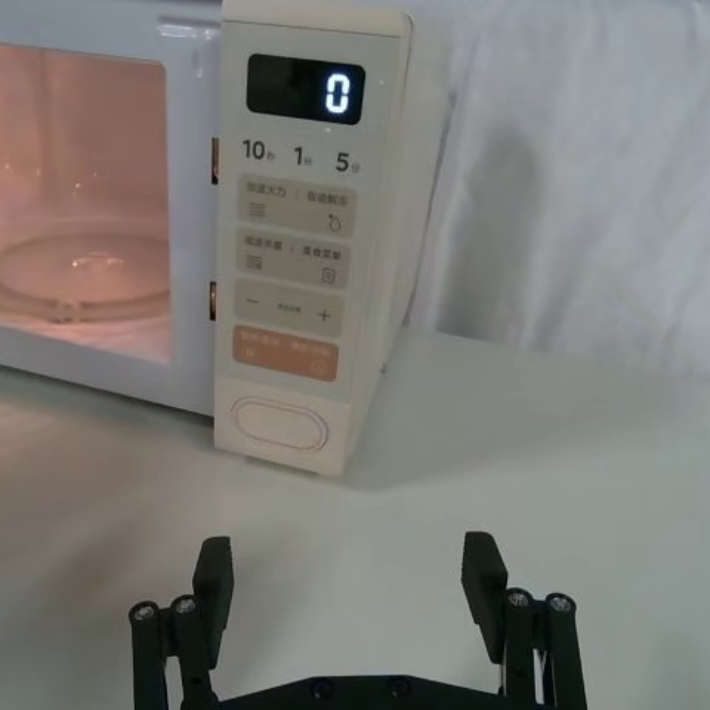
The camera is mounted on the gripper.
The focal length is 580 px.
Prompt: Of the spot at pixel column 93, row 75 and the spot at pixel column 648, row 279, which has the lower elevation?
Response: the spot at pixel column 648, row 279

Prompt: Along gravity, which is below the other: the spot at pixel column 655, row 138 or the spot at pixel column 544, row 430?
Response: the spot at pixel column 544, row 430

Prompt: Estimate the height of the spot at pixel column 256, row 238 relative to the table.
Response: 15.0 cm

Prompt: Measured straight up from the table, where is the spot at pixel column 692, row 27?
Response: 28.0 cm

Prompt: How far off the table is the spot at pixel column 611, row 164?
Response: 16.4 cm

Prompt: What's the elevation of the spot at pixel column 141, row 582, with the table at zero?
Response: 0.0 cm

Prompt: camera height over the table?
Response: 24.1 cm

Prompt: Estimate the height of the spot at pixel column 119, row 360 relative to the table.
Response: 4.1 cm

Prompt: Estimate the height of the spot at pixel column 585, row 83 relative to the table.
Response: 22.9 cm

